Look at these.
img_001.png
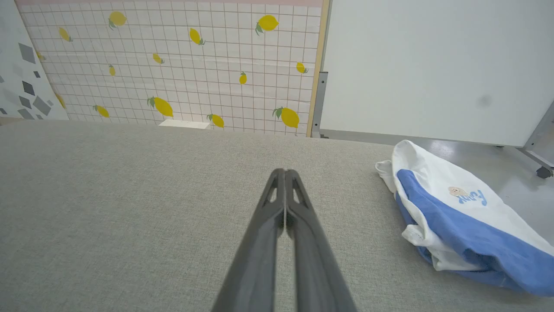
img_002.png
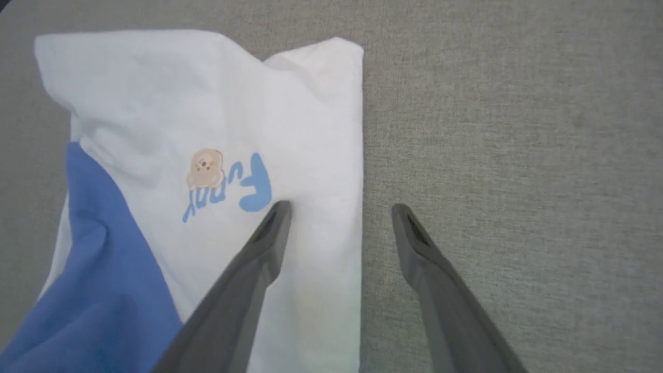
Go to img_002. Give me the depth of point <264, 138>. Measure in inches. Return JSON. {"result_in": 4.7}
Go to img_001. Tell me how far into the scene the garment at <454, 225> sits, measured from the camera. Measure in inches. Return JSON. {"result_in": 8.4}
